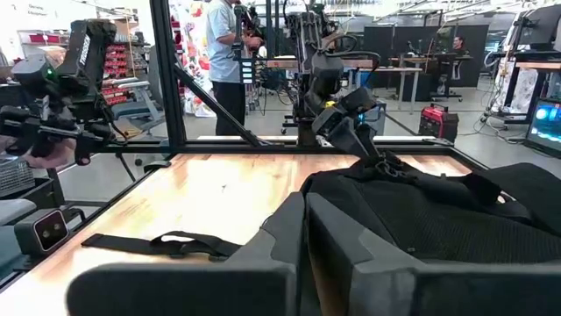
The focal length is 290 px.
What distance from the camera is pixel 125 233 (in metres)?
0.435

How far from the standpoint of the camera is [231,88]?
8.003 ft

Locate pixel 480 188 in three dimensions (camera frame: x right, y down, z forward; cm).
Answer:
(23.5, 3.5, 33.1)

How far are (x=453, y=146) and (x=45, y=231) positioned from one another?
870mm

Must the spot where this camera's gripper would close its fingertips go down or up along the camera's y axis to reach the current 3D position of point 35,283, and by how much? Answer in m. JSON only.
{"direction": "down", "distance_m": 0.130}

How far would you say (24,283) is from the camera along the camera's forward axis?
335mm

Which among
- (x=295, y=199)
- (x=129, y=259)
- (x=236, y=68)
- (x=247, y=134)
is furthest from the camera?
(x=236, y=68)

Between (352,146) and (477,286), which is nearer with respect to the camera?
(477,286)

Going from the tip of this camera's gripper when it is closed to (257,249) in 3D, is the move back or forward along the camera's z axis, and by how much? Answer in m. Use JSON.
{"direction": "back", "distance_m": 0.046}

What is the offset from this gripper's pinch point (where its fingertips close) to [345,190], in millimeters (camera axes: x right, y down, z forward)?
(76, 23, 271)

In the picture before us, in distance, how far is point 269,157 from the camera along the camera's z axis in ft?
2.462

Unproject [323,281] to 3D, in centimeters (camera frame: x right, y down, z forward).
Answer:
(1.2, 3.5, 8.0)

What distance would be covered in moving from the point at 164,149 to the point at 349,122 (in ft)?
1.716

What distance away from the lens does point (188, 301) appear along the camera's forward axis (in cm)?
3.4

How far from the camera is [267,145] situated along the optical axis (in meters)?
0.783

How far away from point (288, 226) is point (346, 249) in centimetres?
1.7

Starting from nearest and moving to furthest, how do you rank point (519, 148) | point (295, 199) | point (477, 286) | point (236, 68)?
point (477, 286)
point (295, 199)
point (236, 68)
point (519, 148)

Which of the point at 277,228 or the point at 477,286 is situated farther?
the point at 277,228

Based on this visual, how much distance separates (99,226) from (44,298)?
0.504 feet

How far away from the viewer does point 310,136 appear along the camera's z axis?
763 mm

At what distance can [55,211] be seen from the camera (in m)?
0.396

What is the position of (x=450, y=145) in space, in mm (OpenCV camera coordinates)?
(451, -36, 753)

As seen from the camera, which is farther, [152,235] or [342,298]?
[152,235]

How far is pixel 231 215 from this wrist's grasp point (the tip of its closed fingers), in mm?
389

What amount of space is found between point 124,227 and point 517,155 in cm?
399.4

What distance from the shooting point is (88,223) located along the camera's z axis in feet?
1.524

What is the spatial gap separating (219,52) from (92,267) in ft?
7.223
